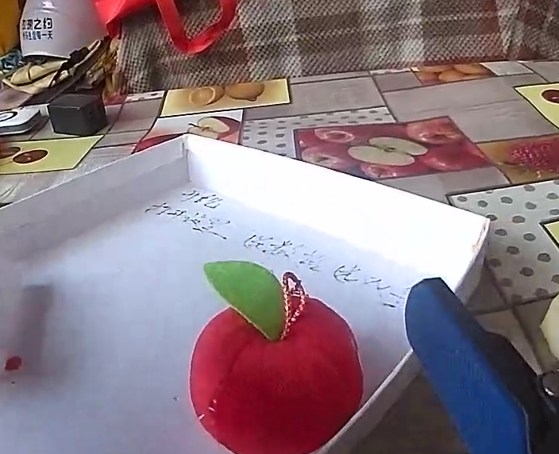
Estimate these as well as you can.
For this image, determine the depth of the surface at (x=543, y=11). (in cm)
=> about 62.0 centimeters
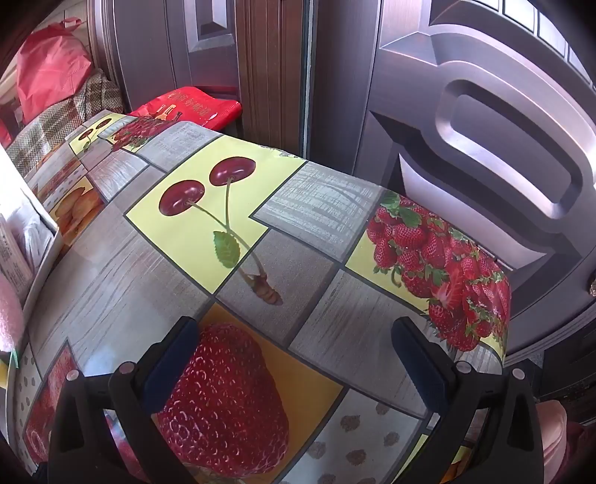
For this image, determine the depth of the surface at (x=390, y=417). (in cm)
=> about 8.4 centimeters
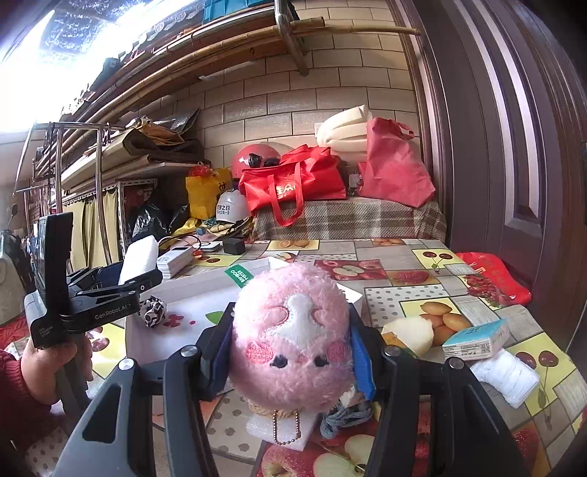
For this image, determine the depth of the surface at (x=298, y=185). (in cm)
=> about 77.5 centimeters
